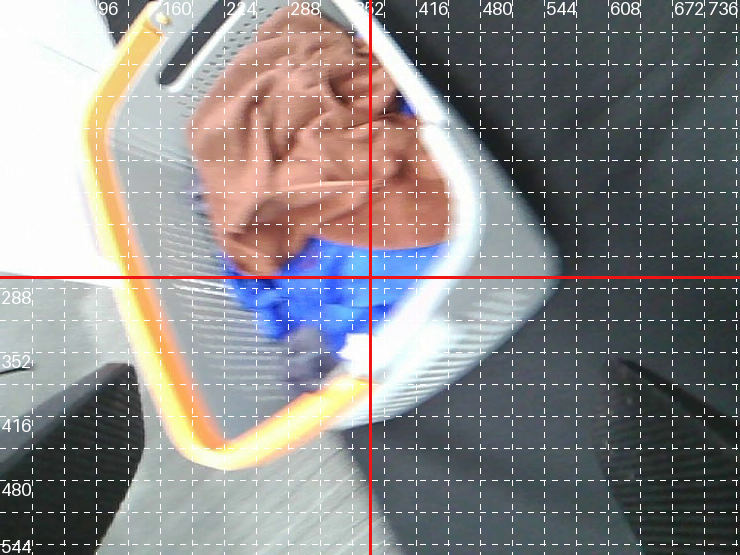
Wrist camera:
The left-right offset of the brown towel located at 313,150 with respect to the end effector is 0.042 meters left.
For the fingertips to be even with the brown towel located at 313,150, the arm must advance 0.400 meters.
